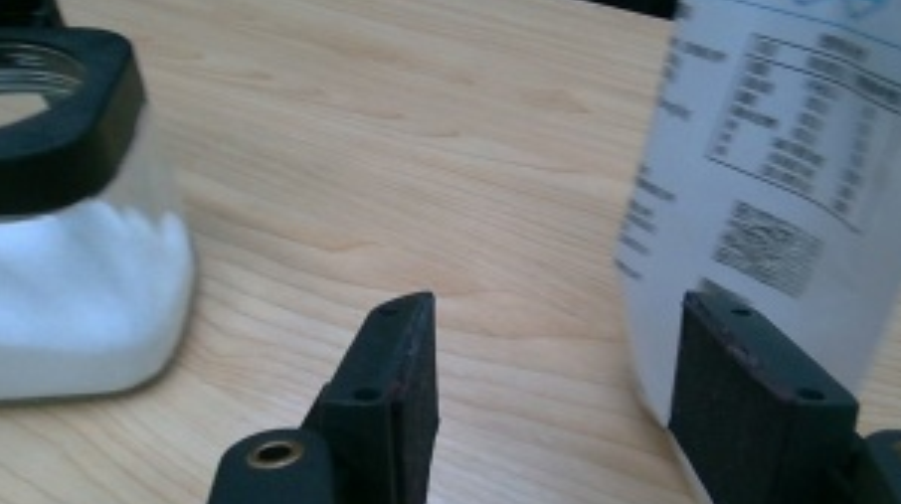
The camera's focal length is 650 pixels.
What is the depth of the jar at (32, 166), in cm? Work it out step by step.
Actual size ≈ 10.1 cm
Edges: (32, 31), (32, 398)
Size in pixels = 398 - 31 = 367 px
Depth = focal length × actual size / size in pixels = 650 × 10.1 / 367 = 17.9 cm
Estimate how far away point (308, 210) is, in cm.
26.8
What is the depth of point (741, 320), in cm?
9.3
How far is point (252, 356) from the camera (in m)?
0.207
